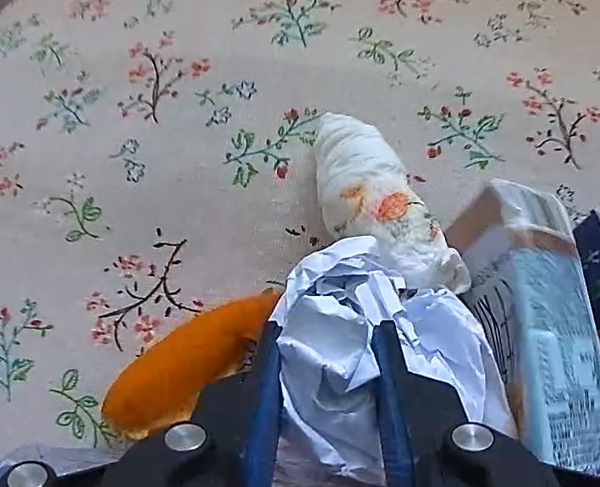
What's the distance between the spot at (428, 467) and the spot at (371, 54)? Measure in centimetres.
21.3 centimetres
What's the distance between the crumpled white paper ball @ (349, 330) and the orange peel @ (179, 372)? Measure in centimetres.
8.9 centimetres
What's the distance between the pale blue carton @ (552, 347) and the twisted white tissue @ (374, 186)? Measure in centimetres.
8.1 centimetres
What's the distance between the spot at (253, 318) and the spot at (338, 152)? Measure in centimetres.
6.9 centimetres
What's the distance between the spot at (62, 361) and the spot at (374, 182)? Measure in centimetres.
14.7 centimetres
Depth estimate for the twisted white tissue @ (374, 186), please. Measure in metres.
0.178 metres
